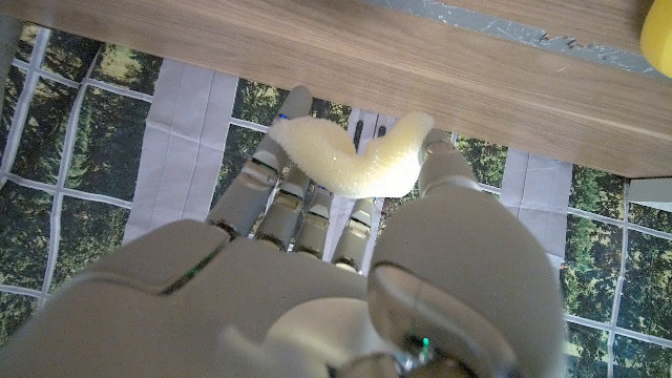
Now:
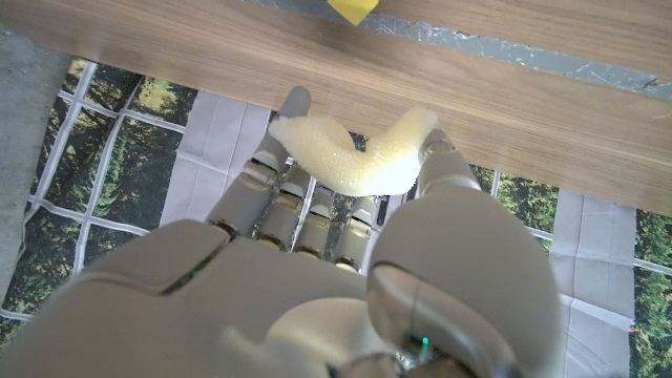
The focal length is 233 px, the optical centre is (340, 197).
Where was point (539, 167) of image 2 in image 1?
[486, 126]
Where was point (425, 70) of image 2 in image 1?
[368, 30]
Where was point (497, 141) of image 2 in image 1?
[445, 101]
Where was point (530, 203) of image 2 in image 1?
[482, 161]
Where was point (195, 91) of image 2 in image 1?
[160, 59]
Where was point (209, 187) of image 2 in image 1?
[182, 156]
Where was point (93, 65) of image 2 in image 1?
[47, 31]
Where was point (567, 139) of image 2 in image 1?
[499, 95]
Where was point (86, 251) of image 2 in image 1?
[62, 222]
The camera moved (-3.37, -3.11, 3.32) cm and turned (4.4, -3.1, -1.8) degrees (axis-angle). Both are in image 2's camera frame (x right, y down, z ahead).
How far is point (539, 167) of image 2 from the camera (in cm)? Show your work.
In image 1: (486, 126)
Lens distortion: small
Corrected for the turn = (486, 126) rotated by (-4.4, 3.1, 1.8) degrees = (503, 148)
Disparity in x = 503 - 539 = -36 px
Pixels from centre = 503 - 340 = 163 px
Depth = (focal length * move right - pixels from centre * move ahead) / disparity = (233 * (-3.37) - 163 * 3.32) / (-36) = (-785.21 - 541.16) / (-36) = -1326.37 / (-36) = 36.8 cm
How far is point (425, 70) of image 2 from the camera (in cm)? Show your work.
In image 1: (368, 30)
Lens distortion: small, but non-square pixels can throw off triangulation
Depth by eye ~ 22.5 cm
